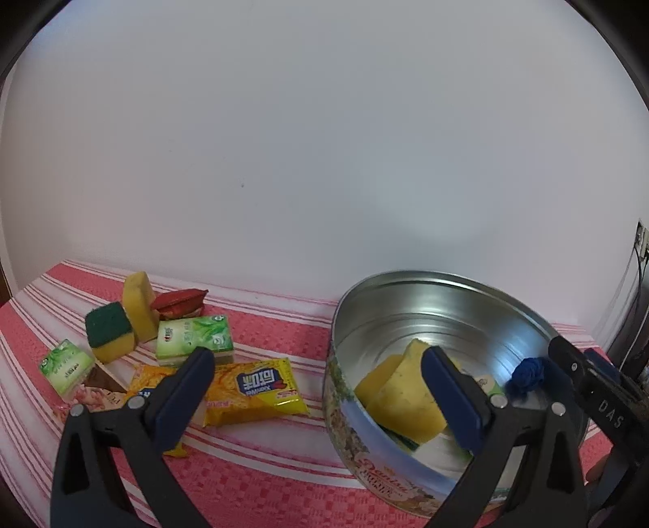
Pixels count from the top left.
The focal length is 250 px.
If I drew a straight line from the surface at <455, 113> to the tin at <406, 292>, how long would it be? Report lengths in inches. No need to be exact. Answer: 9 inches
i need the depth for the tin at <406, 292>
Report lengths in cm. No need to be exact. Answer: 27 centimetres
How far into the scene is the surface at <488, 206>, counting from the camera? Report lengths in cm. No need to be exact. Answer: 25 centimetres
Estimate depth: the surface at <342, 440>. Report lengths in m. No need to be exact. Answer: 0.13 metres
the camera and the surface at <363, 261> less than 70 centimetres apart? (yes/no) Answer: yes
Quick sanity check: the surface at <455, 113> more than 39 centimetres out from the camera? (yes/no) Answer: no
